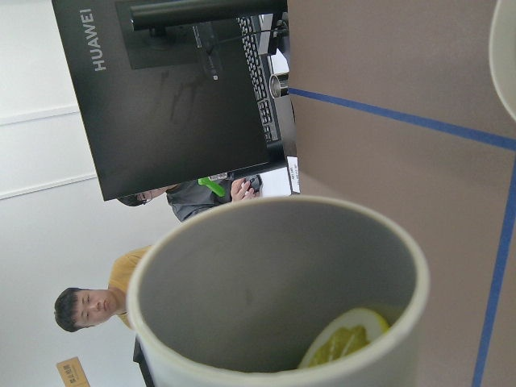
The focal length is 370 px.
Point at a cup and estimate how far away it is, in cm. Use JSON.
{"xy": [241, 274], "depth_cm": 14.3}
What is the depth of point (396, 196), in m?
0.47
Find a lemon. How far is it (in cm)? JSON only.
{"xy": [346, 339], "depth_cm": 13.3}
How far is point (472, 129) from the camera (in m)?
0.34
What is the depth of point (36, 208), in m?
2.24
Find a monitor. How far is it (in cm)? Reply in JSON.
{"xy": [177, 89], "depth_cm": 67.5}
